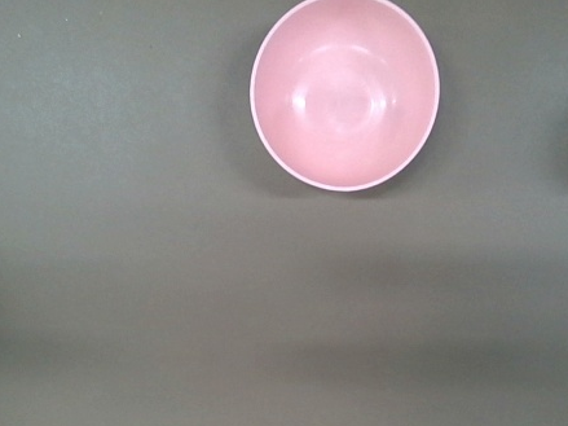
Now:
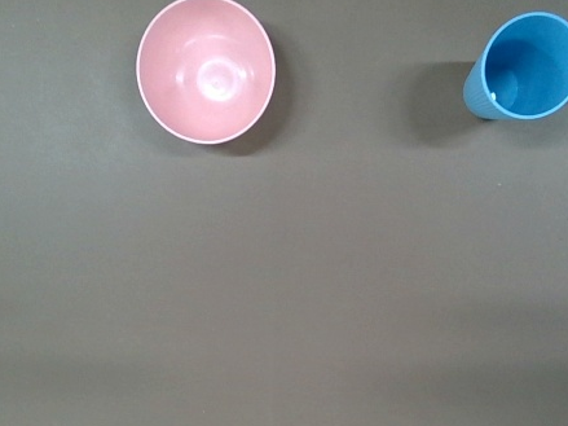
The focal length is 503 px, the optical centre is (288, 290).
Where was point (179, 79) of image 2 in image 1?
[296, 99]
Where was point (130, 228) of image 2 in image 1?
[214, 285]
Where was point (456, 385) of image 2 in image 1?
out of view
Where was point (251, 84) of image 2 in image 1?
[393, 113]
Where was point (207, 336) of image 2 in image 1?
[306, 416]
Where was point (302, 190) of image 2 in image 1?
[438, 243]
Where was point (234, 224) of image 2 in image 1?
[350, 283]
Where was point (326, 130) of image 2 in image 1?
[475, 169]
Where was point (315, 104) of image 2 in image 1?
[463, 136]
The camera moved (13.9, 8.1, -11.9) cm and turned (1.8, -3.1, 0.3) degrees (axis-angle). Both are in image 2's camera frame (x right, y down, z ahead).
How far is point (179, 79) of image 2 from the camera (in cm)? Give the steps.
Same point in image 1: (296, 99)
Lens distortion: small
Corrected for the turn = (296, 99) rotated by (-1.8, 3.1, -0.3) degrees = (322, 116)
Parallax in x = 322 − 179 = 143 px
Pixels from centre = 322 − 288 = 34 px
Depth = (focal length × move right − pixels from centre × move ahead) ÷ parallax = (503 × 13.9 − 34 × (-11.9)) ÷ 143 = (6991.7 − (-404.6)) ÷ 143 = 7396.3 ÷ 143 = 51.7 cm
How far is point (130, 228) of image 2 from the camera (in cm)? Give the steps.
Same point in image 1: (214, 285)
Lens distortion: small
Corrected for the turn = (214, 285) rotated by (-1.8, 3.1, -0.3) degrees = (242, 301)
Parallax in x = 242 − 130 = 112 px
Pixels from centre = 242 − 288 = -46 px
Depth = (focal length × move right − pixels from centre × move ahead) ÷ parallax = (503 × 13.9 − (-46) × (-11.9)) ÷ 112 = (6991.7 − 547.4) ÷ 112 = 6444.3 ÷ 112 = 57.5 cm
